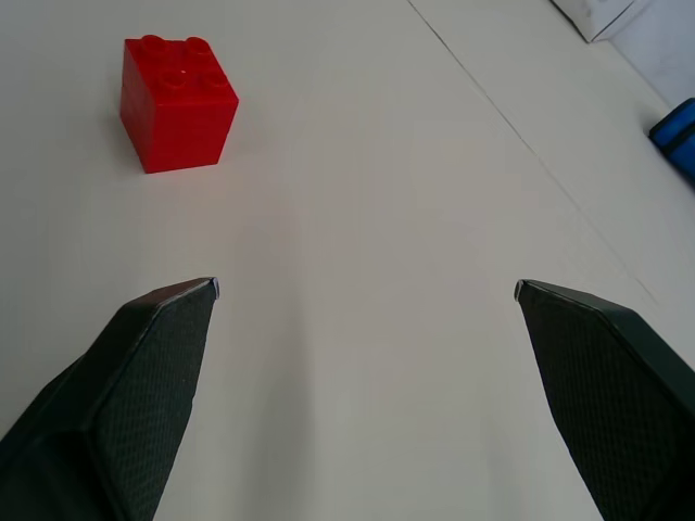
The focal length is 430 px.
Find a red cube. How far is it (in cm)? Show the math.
Pixel: (176, 102)
Endpoints: (176, 170), (182, 41)
Apparent size = sqrt((182 - 176)^2 + (170 - 41)^2) = 129 px
Physical size ≈ 4.7 cm
Distance from the camera = focal length * physical size / apparent size = 430 * 4.7 / 129 = 15.7 cm
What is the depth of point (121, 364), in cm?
6.0
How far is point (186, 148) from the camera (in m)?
0.162
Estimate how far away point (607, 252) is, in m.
0.299
